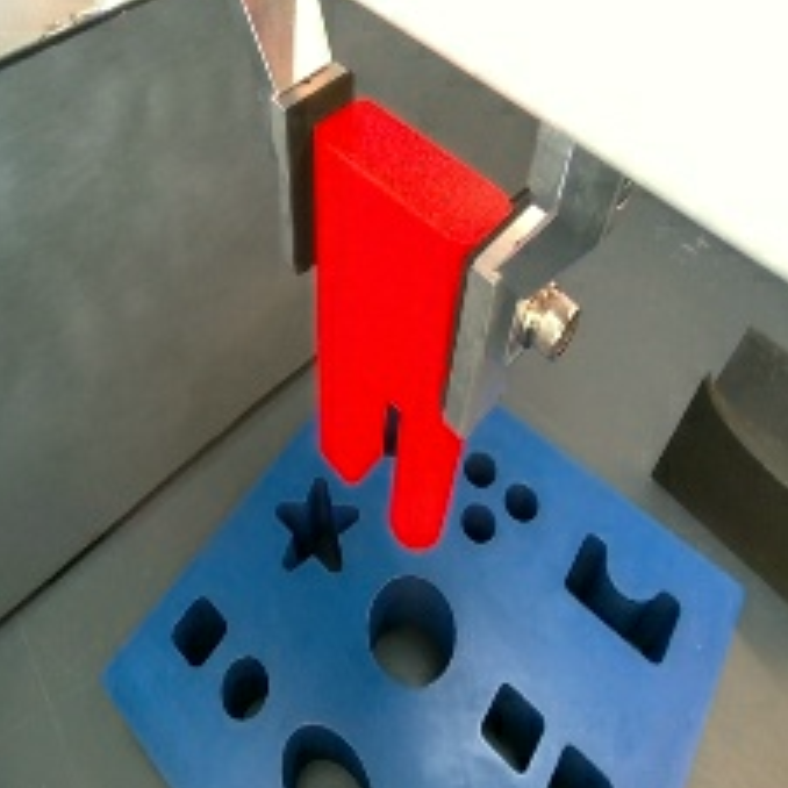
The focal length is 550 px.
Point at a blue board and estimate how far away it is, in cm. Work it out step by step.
Position in the image: (577, 646)
Edge pixels: (130, 639), (726, 639)
Size in the image = 726 - 130 = 596 px
Actual size ≈ 29.2 cm
Distance from the camera = focal length × actual size / size in the image = 550 × 29.2 / 596 = 26.9 cm
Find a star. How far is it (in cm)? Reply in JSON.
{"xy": [319, 524], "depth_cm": 33.7}
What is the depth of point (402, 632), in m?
0.315
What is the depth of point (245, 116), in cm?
38.0
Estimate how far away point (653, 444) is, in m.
0.375
